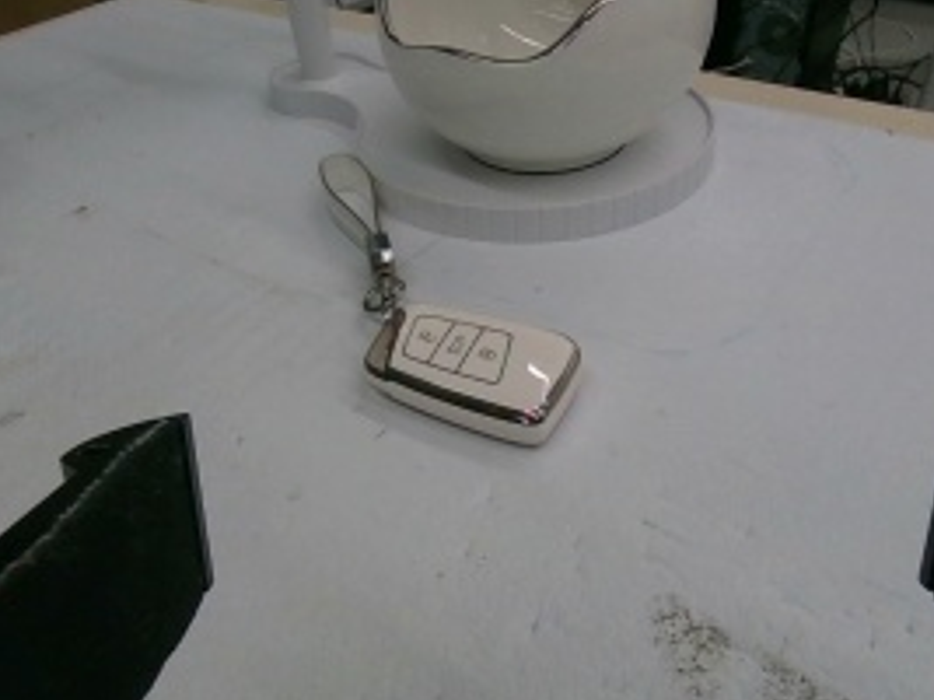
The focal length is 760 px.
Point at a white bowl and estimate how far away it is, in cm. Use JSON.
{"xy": [540, 75], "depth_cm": 26.3}
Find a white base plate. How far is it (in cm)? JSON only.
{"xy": [460, 197], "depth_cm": 30.8}
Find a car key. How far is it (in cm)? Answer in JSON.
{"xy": [484, 369], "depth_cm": 22.5}
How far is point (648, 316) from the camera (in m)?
0.264
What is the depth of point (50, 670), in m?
0.064
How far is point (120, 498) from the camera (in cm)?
7.6
